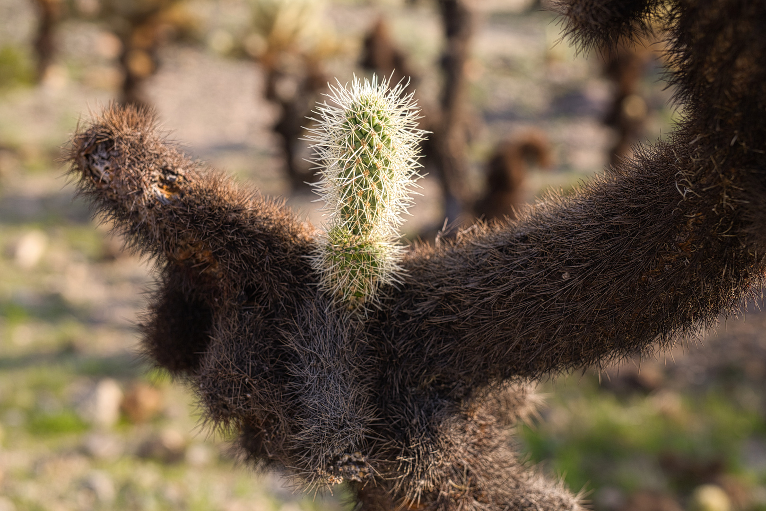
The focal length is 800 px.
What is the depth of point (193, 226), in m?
0.73
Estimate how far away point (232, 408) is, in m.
0.74
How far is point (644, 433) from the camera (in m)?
1.42
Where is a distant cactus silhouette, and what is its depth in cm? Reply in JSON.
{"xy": [511, 174], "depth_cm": 169.5}
